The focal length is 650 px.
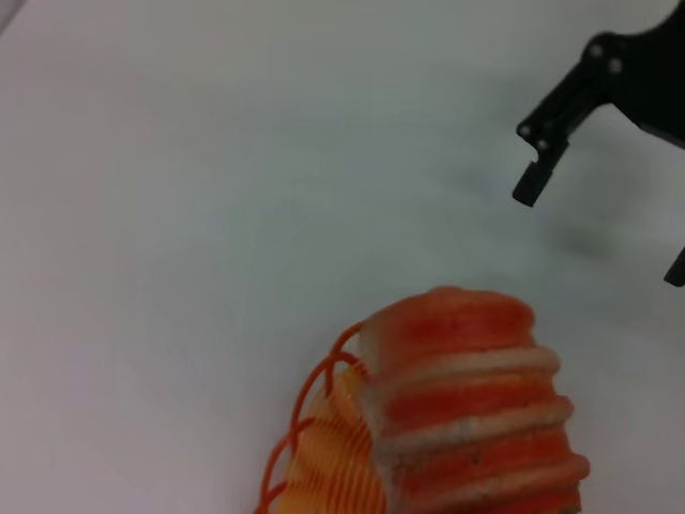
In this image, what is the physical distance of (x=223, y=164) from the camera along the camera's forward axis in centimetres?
39.5

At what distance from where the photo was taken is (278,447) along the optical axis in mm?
319

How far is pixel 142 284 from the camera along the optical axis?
360mm

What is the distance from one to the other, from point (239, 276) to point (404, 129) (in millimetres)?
140

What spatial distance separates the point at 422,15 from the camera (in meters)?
0.449

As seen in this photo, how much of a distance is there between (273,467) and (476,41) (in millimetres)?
302

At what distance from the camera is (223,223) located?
0.377m

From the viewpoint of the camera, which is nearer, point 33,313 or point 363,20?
point 33,313

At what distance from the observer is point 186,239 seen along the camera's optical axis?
0.372 metres

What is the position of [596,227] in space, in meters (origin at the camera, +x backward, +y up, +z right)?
(-0.374, 0.018, 0.149)

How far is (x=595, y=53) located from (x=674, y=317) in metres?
0.156

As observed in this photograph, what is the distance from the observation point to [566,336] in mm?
344

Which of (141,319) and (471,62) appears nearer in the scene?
(141,319)

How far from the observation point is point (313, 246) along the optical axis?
370mm

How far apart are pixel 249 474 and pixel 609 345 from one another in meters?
0.195

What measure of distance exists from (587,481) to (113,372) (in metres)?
0.239

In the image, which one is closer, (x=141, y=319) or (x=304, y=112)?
(x=141, y=319)

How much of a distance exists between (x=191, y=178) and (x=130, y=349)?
10.9 centimetres

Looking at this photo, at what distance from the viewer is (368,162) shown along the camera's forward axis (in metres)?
0.395

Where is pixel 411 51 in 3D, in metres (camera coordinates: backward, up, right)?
(-0.434, 0.138, 0.050)

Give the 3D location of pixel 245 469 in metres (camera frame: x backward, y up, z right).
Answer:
(-0.316, -0.101, -0.043)
